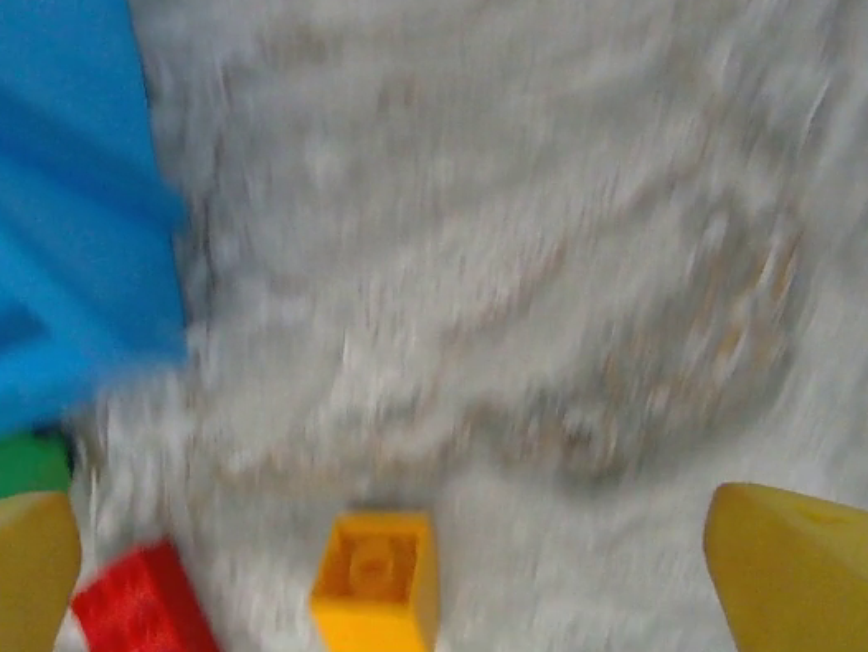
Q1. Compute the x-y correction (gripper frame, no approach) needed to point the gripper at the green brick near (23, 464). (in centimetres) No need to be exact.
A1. left by 13 cm; down by 9 cm

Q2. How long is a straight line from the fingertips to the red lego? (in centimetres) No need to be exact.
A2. 16 cm

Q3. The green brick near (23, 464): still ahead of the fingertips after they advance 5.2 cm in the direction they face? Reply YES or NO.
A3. YES

